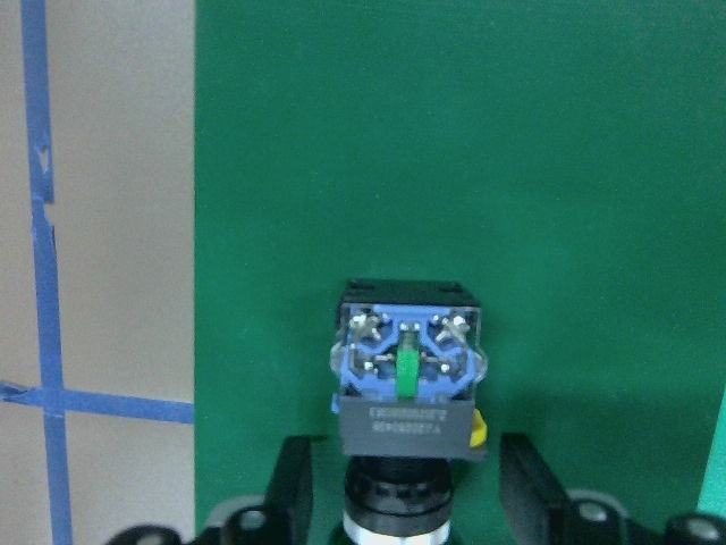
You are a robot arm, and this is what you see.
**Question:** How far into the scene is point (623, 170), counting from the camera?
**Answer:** 5.5 in

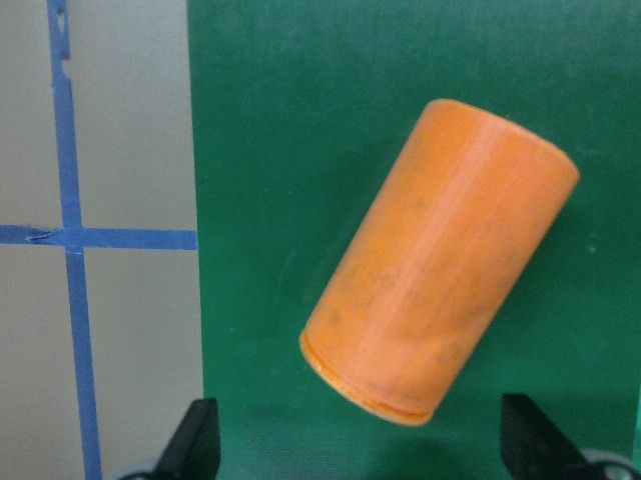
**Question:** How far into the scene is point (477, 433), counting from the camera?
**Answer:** 6.4 in

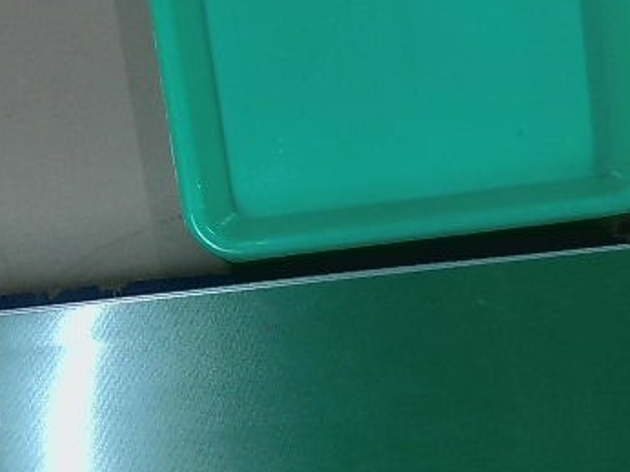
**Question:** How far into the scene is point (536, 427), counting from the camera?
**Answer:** 15.6 in

